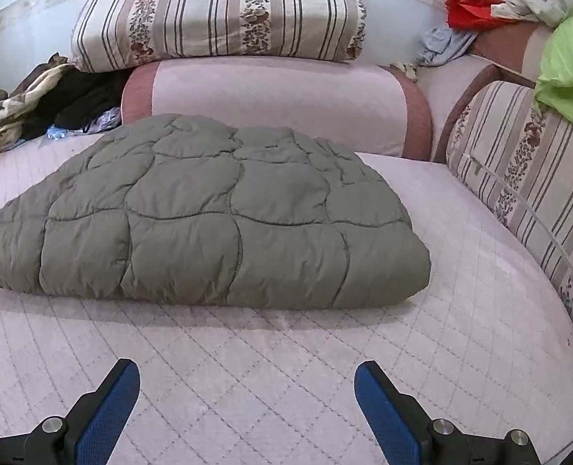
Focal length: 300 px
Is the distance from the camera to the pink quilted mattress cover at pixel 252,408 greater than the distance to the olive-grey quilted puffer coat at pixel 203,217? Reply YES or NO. NO.
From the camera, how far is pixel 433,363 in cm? 26.3 cm.
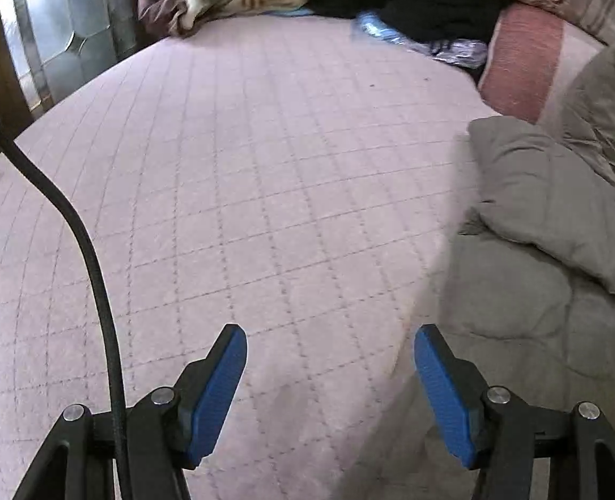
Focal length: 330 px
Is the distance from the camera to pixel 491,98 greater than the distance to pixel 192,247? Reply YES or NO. YES.
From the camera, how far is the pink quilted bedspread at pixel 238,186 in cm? 26.2 cm.
